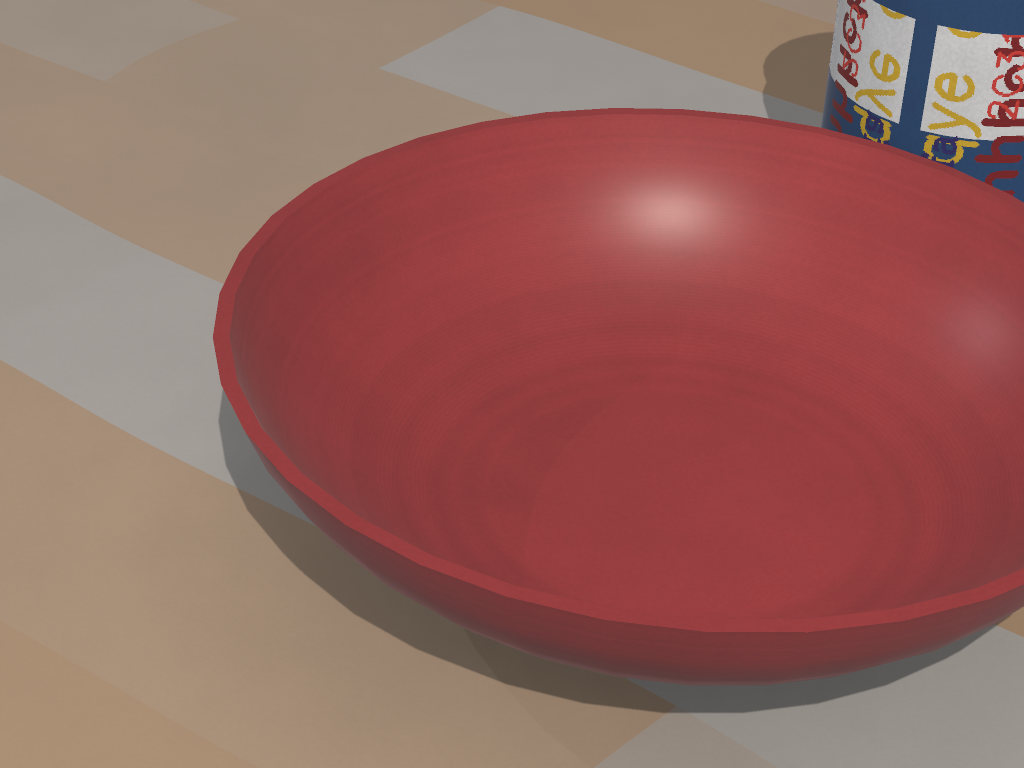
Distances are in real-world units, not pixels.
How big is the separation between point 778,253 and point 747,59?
14.9cm

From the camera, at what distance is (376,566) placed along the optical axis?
1.090 feet

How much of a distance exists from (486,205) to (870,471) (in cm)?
10.2

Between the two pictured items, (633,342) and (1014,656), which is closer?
(1014,656)

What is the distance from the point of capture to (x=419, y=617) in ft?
1.236

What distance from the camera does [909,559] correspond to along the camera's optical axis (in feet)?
1.275

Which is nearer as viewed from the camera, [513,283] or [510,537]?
[510,537]

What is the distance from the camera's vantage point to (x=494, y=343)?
437mm

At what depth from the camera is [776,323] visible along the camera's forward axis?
1.461ft

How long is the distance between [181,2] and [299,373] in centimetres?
24.0

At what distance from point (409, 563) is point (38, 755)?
0.076 meters

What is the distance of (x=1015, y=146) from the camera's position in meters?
0.450

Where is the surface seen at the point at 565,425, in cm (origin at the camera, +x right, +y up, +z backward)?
(1.1, -0.9, -42.3)

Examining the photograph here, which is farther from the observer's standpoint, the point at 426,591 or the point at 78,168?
the point at 78,168

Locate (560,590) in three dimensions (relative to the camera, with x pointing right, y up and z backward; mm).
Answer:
(9, -38, -378)

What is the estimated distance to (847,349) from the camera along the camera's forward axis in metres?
0.438

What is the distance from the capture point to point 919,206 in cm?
43.9
